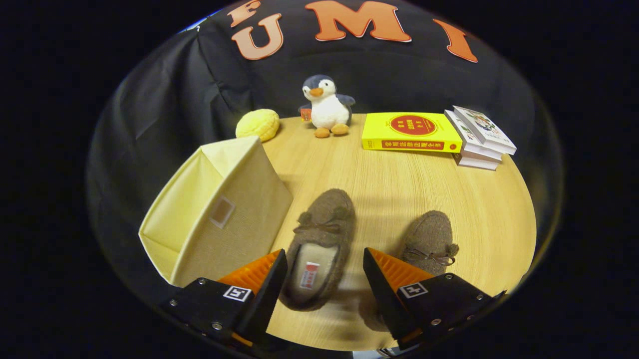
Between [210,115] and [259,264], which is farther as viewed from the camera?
[210,115]

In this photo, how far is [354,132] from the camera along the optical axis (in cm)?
48.0

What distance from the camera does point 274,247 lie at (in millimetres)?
280

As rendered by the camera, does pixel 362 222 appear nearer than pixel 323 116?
Yes

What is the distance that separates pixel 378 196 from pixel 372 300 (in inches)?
8.93

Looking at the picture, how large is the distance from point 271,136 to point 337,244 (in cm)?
51.4

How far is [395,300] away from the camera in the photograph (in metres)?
0.062

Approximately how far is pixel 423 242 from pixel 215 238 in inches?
10.20

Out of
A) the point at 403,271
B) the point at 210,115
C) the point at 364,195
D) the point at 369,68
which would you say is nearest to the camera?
the point at 403,271

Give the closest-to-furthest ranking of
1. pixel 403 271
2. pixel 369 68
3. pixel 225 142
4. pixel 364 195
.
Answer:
1. pixel 403 271
2. pixel 225 142
3. pixel 364 195
4. pixel 369 68

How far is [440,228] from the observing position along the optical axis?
0.611ft

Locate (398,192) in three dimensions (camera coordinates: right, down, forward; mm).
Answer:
(152, 16, 315)

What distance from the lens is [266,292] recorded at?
2.97 inches

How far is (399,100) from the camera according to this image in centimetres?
51.8

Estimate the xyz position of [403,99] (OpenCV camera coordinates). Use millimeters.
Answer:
(312, -392, 504)

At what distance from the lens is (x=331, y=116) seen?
1.467 feet

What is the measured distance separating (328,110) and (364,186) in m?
0.283

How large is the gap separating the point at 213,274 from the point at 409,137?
0.478 meters

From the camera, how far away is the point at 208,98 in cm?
62.9

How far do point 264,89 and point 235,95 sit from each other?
0.698 feet

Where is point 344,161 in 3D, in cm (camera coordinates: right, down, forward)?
(5.1, -7.1, 40.8)

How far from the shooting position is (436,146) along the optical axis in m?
0.326

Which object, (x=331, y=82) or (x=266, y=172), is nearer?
(x=266, y=172)
